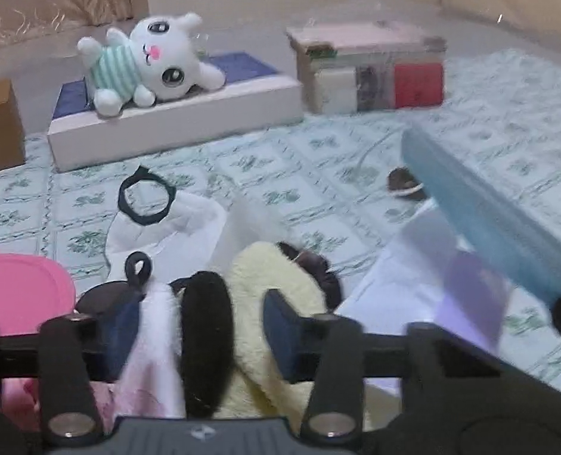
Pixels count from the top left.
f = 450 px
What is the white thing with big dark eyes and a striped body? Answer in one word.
Toy
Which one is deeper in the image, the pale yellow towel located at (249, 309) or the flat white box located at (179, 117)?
The flat white box
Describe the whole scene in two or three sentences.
A pale patterned cloth covers a surface, with a plush toy lying on a flat box at the back and another box to its right. Closer to the camera is a jumble of soft fabric items in yellow, black, white and pink, along with a pink object at the left edge. Dark, blurry gripper parts run along the bottom, and a light blue object slants in from the right.
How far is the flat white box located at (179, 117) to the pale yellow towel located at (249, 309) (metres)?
0.426 m
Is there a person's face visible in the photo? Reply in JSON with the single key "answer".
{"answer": "no"}
